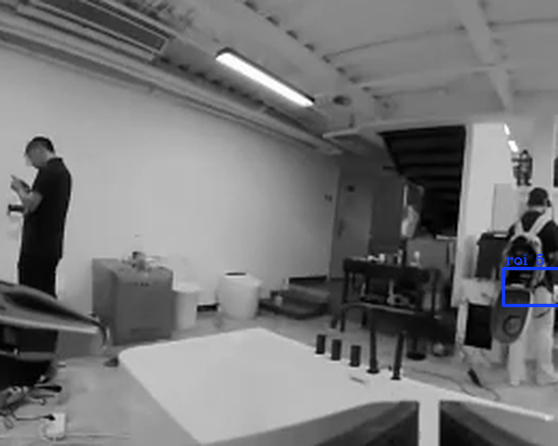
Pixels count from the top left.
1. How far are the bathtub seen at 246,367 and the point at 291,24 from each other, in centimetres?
The segment joining the bathtub seen at 246,367 and the point at 291,24 has a length of 264 cm.
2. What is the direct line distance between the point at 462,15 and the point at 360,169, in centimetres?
A string stretched from the point at 462,15 to the point at 360,169 would measure 367 cm.
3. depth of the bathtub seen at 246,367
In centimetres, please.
The bathtub seen at 246,367 appears at a camera distance of 127 cm.
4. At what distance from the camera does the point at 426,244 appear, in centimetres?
From the lens, the point at 426,244 is about 322 cm away.
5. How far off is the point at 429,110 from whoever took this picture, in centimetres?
In this image, the depth of the point at 429,110 is roughly 330 cm.
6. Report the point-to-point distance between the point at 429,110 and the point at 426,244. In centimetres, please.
The straight-line distance between the point at 429,110 and the point at 426,244 is 156 cm.
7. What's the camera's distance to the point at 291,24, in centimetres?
The depth of the point at 291,24 is 266 cm.
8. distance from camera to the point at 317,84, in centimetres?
The point at 317,84 appears at a camera distance of 343 cm.
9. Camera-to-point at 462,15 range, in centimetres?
The point at 462,15 lies at roughly 168 cm from the camera.
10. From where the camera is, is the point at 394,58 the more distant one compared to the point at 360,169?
No.
